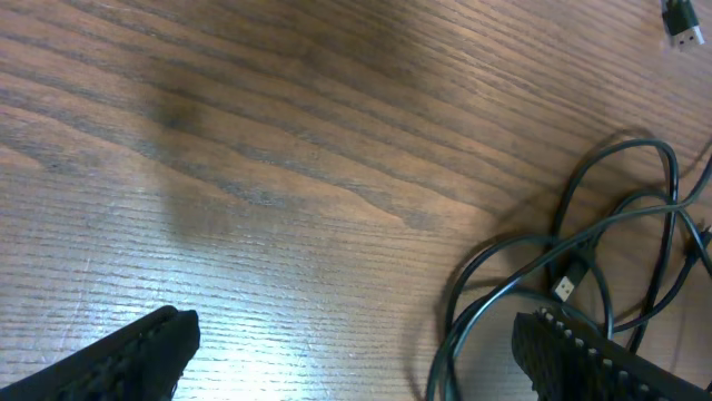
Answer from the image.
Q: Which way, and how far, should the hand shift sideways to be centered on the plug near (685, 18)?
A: It's 21.8 centimeters to the right.
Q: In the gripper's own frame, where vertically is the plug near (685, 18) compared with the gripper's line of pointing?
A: 7.6 centimeters up relative to the gripper axis.
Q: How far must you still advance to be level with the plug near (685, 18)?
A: 19.8 centimeters or so.
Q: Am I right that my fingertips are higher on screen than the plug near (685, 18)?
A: No.
